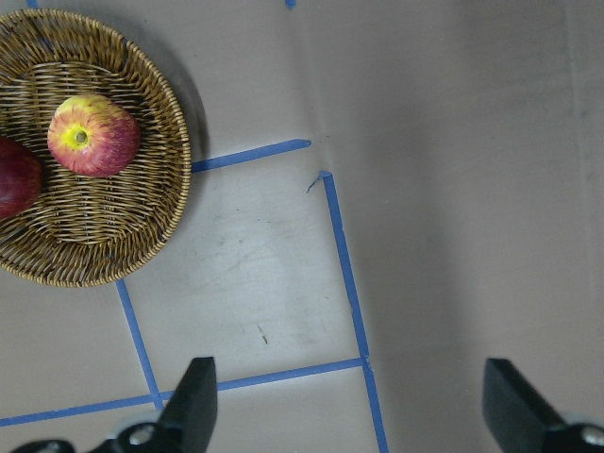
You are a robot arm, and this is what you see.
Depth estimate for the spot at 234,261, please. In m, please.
0.452 meters.
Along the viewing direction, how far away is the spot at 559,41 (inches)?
15.3 inches.
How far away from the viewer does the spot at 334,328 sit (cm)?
46.6 centimeters.
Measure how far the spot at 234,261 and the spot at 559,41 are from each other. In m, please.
0.366 meters.
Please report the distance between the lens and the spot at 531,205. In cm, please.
42.6 centimeters.
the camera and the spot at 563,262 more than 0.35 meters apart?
Yes.
